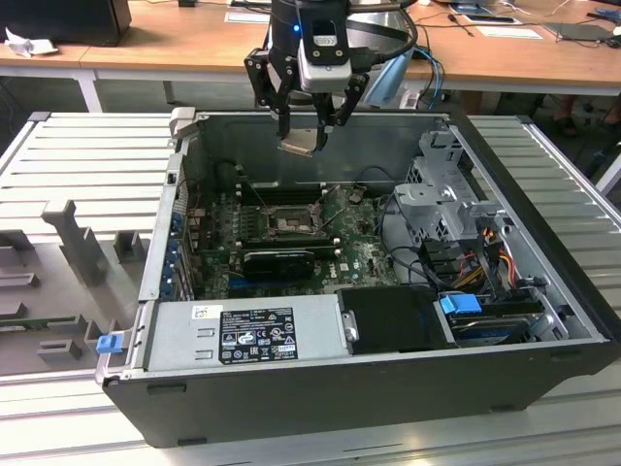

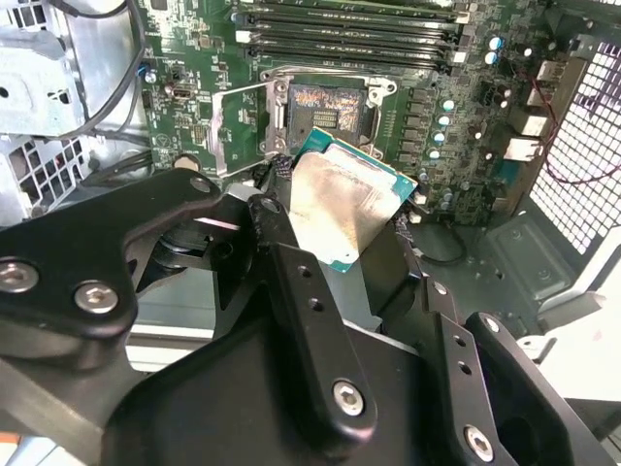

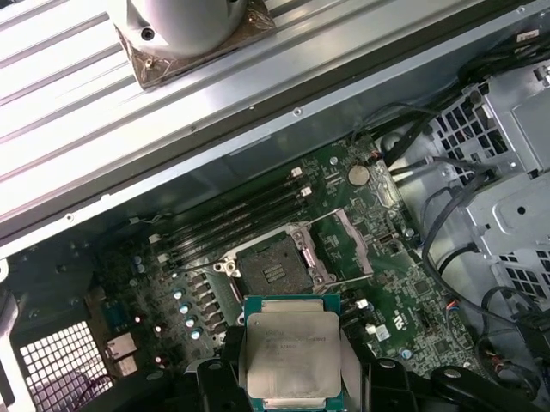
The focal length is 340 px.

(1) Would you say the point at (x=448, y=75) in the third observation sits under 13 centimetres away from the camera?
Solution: No
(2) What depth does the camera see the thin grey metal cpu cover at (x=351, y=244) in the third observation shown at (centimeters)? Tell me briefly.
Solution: Depth: 32.9 centimetres.
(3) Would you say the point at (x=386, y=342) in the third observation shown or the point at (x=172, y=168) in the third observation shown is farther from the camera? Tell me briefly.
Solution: The point at (x=386, y=342) in the third observation shown.
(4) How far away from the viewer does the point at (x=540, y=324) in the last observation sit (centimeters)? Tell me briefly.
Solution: 25.0 centimetres.
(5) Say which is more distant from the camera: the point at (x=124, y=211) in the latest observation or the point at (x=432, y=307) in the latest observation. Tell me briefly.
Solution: The more distant is the point at (x=432, y=307) in the latest observation.
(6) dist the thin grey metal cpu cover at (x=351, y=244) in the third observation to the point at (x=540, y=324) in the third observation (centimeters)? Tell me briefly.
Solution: The distance is about 15.6 centimetres.
